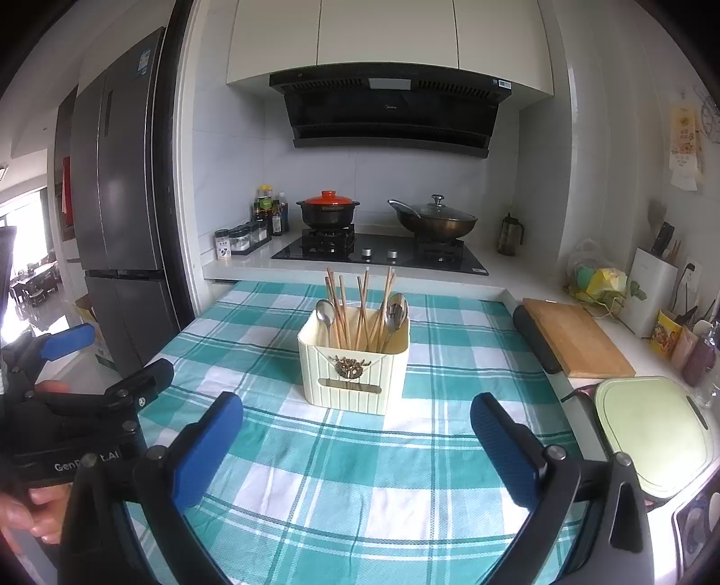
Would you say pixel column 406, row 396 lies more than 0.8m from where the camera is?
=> no
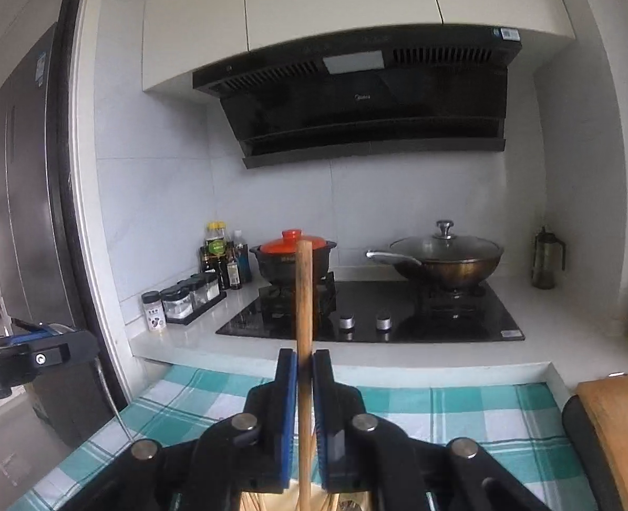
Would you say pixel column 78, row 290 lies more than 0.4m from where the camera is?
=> yes
